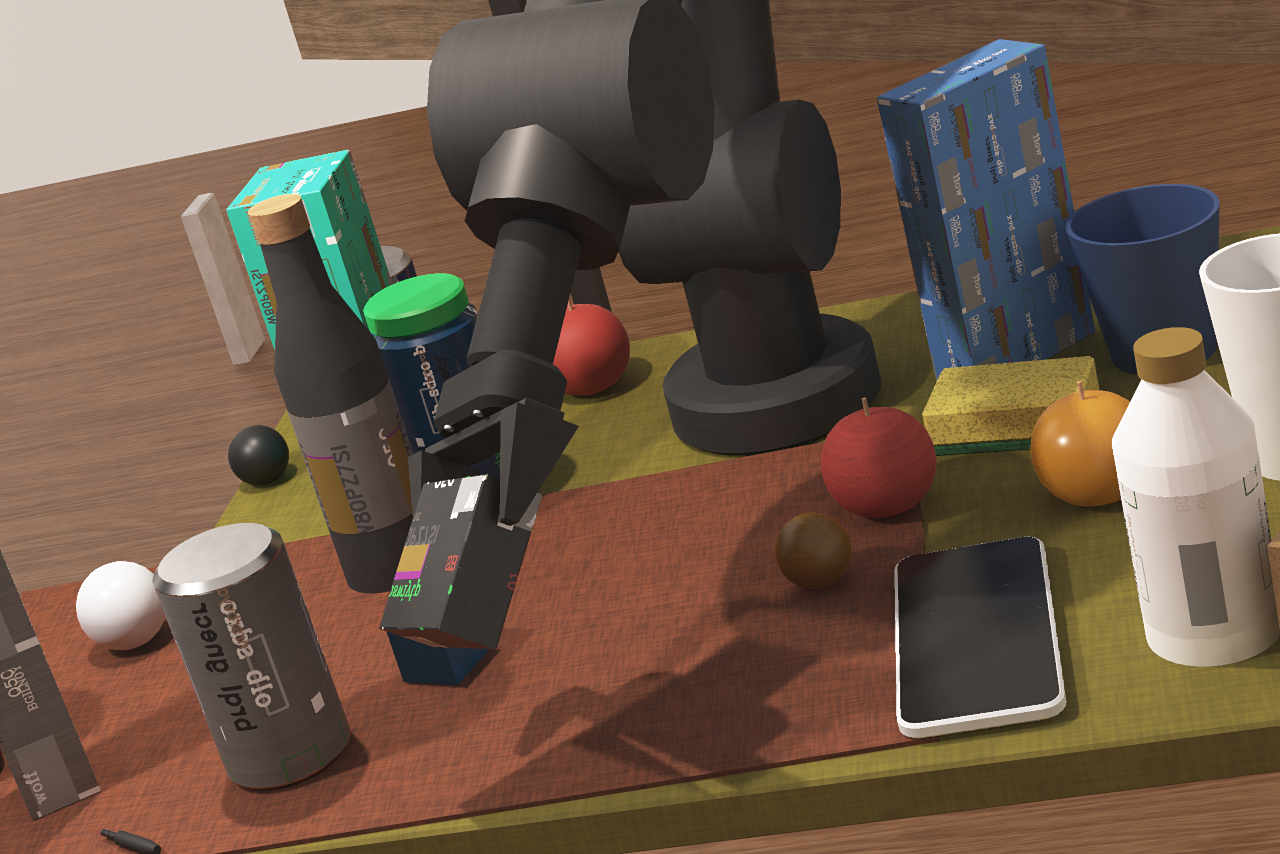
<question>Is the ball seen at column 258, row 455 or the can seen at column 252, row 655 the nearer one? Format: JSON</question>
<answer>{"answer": "can"}</answer>
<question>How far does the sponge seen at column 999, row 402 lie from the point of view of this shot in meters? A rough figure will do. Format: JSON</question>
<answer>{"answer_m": 1.2}</answer>
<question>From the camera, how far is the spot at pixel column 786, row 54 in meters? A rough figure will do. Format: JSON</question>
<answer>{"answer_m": 5.4}</answer>
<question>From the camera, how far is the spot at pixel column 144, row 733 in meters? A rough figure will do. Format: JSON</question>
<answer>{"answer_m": 1.2}</answer>
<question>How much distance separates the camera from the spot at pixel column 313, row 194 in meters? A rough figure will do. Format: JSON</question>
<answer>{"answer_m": 1.3}</answer>
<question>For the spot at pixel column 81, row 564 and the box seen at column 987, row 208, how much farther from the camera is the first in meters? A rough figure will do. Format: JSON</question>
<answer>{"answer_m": 2.5}</answer>
